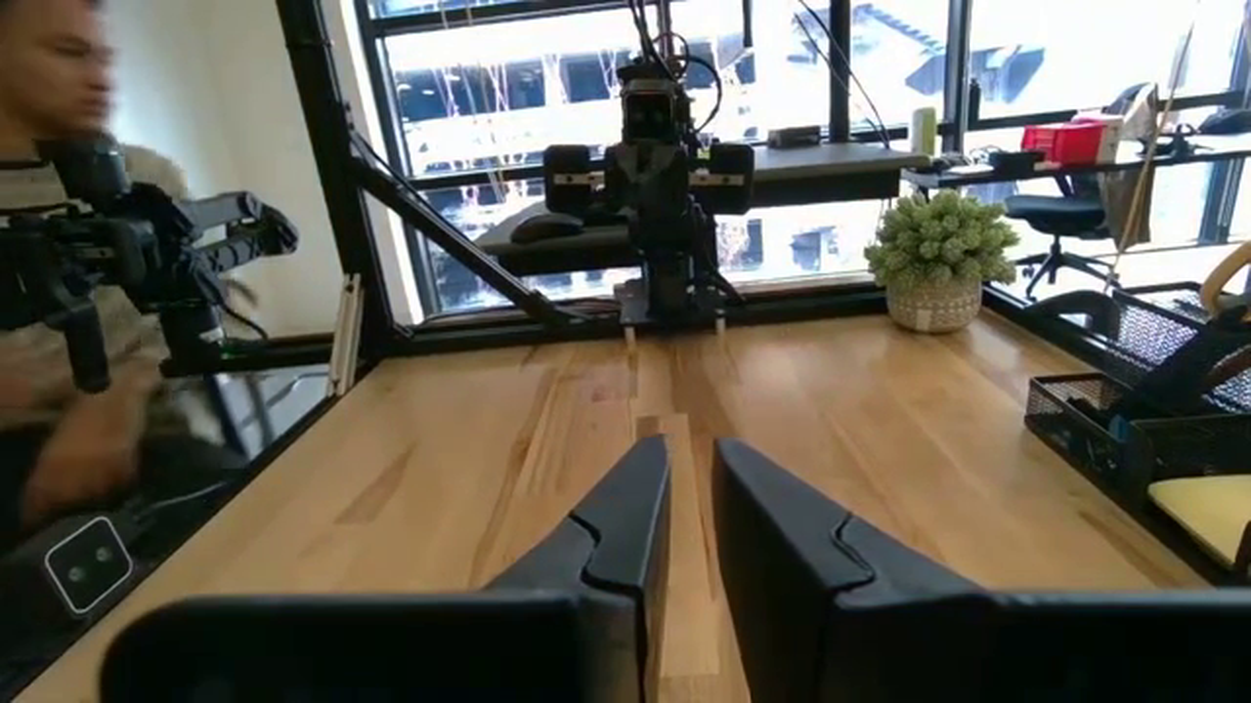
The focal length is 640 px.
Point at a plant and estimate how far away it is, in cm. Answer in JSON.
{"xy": [945, 237], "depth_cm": 62.0}
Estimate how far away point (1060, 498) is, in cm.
39.0
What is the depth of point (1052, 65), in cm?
314.5
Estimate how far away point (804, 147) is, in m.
1.34
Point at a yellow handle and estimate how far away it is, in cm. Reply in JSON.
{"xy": [1208, 299], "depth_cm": 40.4}
